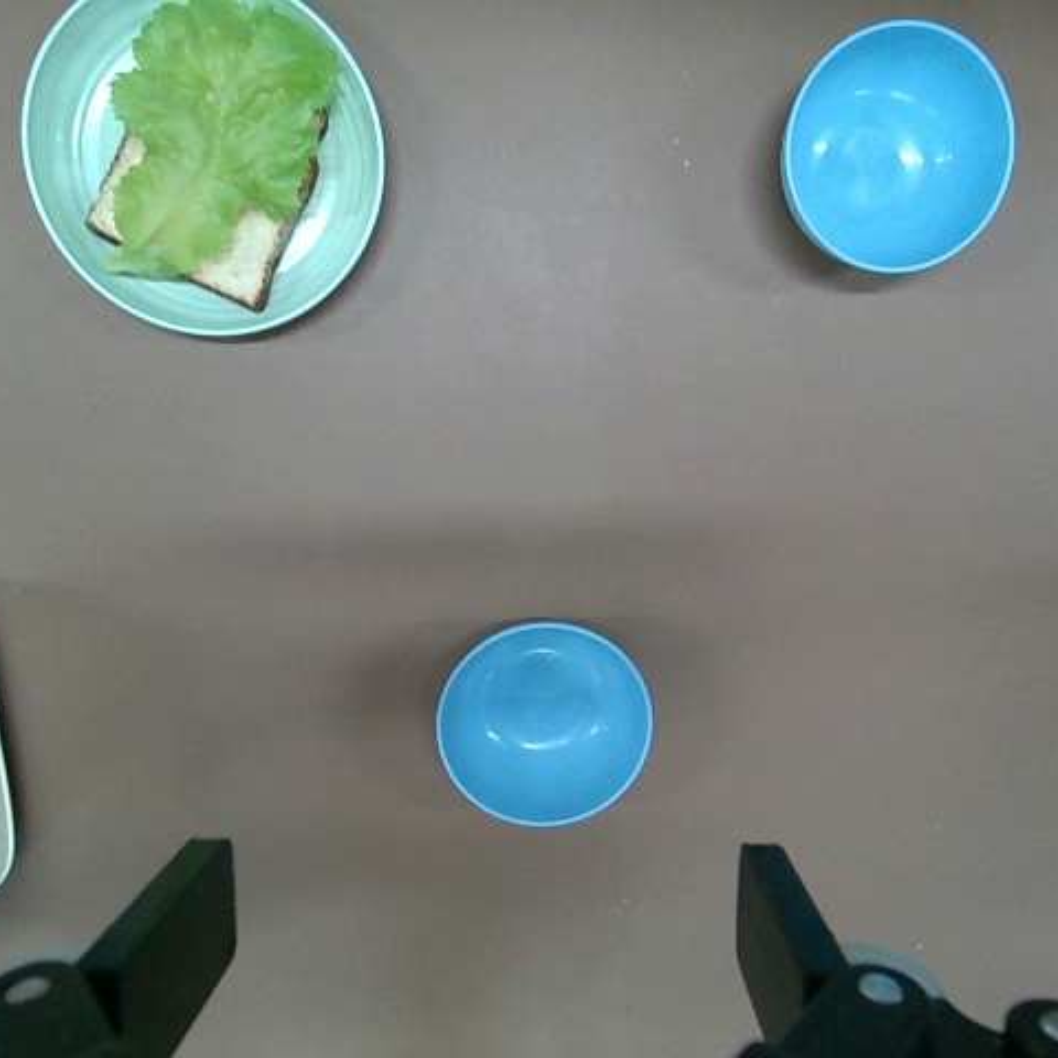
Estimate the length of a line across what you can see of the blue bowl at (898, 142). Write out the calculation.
True size ≈ 13.4 cm
Edges: (783, 146), (1015, 146)
Size in pixels = 1015 - 783 = 232 px
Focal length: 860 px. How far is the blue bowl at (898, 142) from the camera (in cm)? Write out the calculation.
Distance = focal length · true size / size in pixels = 860 · 13.4 / 232 = 49.7 cm
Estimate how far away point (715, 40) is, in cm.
51.4
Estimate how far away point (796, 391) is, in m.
0.557
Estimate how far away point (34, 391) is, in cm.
52.8
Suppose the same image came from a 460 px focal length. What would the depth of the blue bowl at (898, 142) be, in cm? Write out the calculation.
Distance = focal length · true size / size in pixels = 460 · 13.4 / 232 = 26.6 cm
